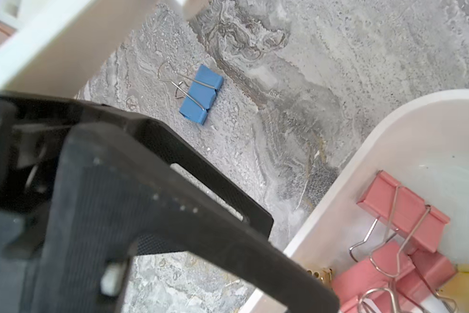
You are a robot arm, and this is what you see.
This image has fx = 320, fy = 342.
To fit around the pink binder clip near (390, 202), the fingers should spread 0.028 metres.
